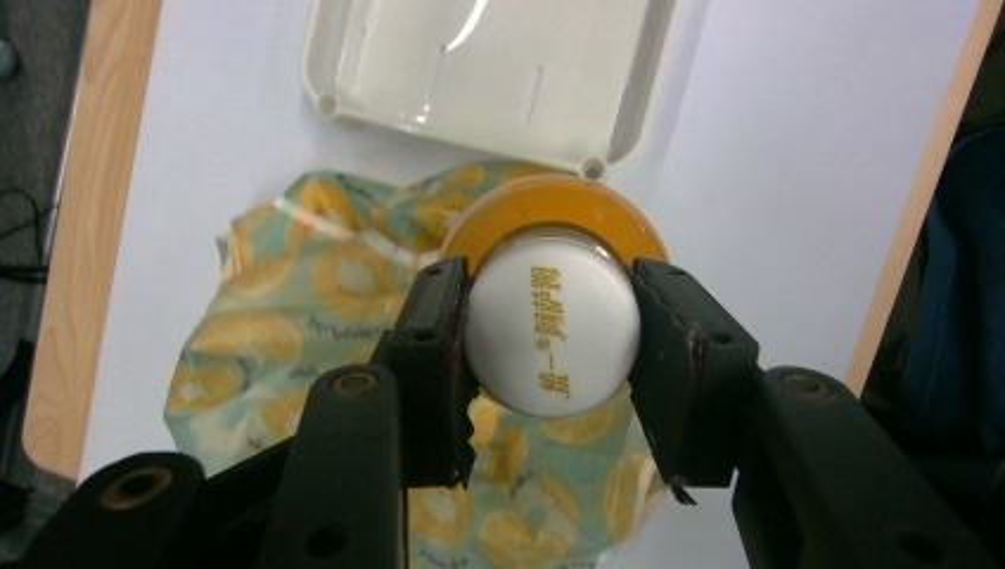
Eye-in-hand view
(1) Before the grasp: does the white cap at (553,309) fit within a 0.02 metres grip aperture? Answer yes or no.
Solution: No.
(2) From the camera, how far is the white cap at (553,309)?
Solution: About 9.1 centimetres from the camera.
